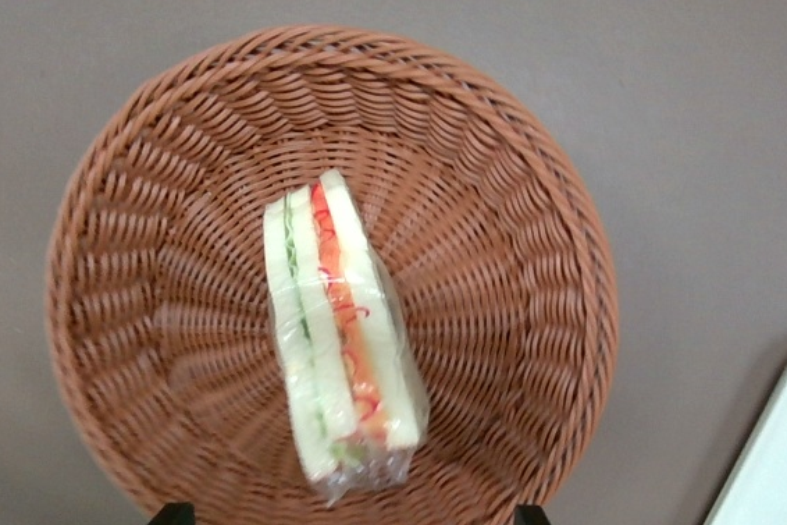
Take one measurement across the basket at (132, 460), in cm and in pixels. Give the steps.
Real size ≈ 28.8 cm
Opposite edges: (92, 147), (573, 465)
Apparent size = √((573 - 92)² + (465 - 147)²) = 577 px
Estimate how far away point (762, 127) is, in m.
0.296
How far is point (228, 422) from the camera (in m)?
0.332
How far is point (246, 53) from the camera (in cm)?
24.3
